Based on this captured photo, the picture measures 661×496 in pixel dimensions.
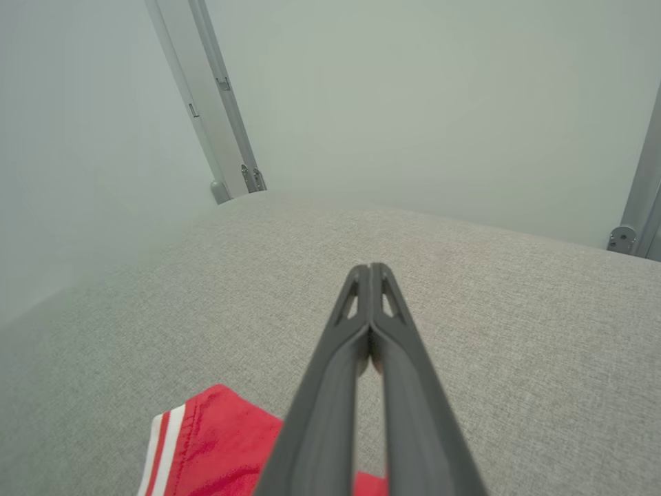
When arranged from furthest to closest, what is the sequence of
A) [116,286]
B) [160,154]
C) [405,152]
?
1. [160,154]
2. [405,152]
3. [116,286]

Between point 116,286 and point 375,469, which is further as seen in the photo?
point 116,286

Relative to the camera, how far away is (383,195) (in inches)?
30.07

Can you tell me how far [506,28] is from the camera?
46.6cm

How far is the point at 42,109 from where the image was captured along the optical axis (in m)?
0.644

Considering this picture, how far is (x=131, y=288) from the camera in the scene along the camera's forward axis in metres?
0.387

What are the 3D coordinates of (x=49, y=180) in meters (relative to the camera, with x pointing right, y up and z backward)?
(-0.530, 0.127, -0.663)

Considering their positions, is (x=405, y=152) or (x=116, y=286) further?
(x=405, y=152)

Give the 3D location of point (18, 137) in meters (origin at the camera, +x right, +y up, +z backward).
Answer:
(-0.555, 0.197, -0.620)

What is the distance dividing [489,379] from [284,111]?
792 mm

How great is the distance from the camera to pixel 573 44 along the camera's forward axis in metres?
0.424

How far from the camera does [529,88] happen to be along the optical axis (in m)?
0.482

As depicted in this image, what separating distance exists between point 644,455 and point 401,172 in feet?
2.019

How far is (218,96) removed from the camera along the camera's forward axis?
3.013 ft

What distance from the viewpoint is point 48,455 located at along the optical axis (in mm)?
234

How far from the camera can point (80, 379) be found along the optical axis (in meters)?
0.287

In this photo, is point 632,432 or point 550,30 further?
point 550,30

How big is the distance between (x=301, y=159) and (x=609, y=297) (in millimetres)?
754

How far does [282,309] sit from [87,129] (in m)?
0.670

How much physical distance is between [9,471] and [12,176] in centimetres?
59.1

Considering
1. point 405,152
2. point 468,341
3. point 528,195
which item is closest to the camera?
point 468,341

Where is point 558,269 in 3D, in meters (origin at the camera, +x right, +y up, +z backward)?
(0.195, -0.019, -0.274)

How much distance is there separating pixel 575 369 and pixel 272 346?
20.8cm
